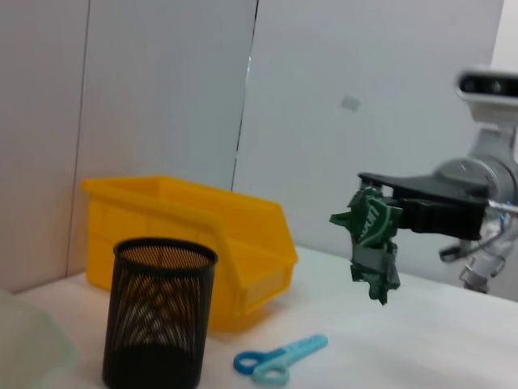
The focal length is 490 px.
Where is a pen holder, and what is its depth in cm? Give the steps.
Position in the image: (159, 312)
Edges: (108, 310), (208, 320)
Span in the image = sqrt((208 - 108)**2 + (320 - 310)**2) = 100 px
Real span ~ 7.7 cm
Distance from the camera = focal length * real span / span in the image = 490 * 7.7 / 100 = 37.7 cm
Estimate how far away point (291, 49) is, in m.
0.885
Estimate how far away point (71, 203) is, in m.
0.581
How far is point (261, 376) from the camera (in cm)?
42.2
